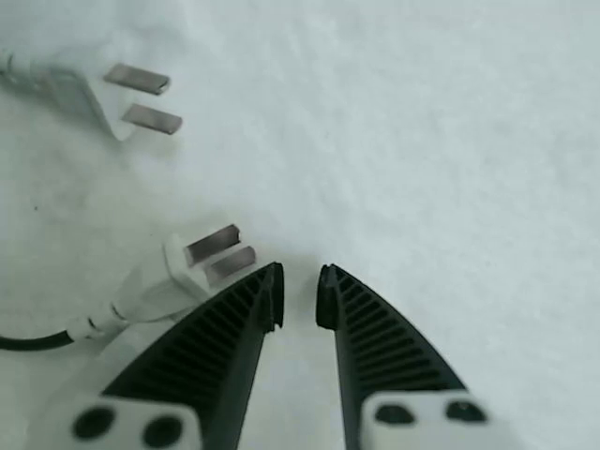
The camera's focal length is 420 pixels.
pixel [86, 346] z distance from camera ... 14.0cm
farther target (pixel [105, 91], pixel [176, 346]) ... pixel [105, 91]
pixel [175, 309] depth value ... 12.4cm
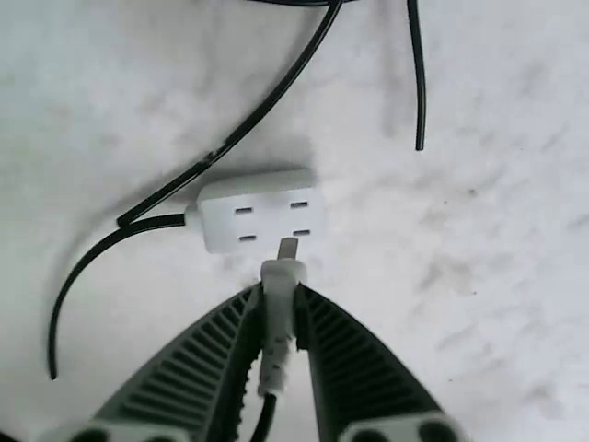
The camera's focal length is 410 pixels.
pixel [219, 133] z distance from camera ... 17.7cm
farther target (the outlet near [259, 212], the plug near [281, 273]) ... the outlet
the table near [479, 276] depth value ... 21.3cm
